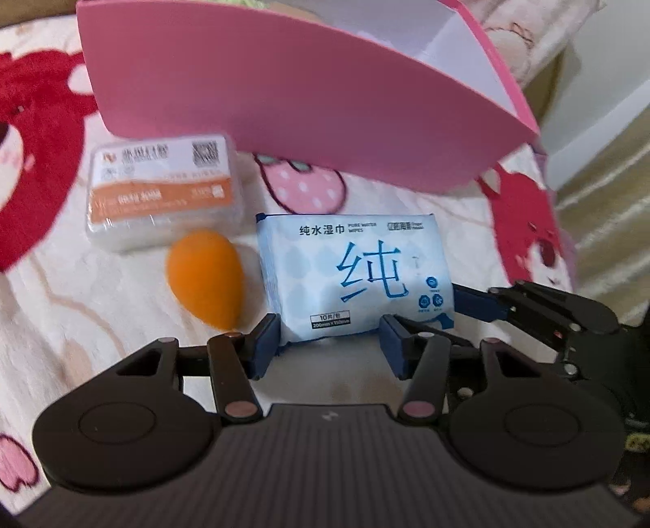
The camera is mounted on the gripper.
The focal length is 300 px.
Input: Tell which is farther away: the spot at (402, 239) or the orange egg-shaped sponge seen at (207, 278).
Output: Of the spot at (402, 239) and the orange egg-shaped sponge seen at (207, 278), the one with the larger depth is the spot at (402, 239).
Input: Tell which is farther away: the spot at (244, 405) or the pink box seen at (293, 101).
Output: Of the spot at (244, 405) and the pink box seen at (293, 101), the one with the larger depth is the pink box seen at (293, 101).
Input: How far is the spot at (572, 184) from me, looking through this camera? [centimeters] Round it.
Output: The z-distance from the camera to the spot at (572, 184) is 49 centimeters.
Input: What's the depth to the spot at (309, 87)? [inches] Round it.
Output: From the lens, the spot at (309, 87) is about 5 inches away.
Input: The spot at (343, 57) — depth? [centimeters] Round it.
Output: The spot at (343, 57) has a depth from the camera of 12 centimeters.
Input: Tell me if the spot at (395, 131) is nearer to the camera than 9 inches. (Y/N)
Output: Y
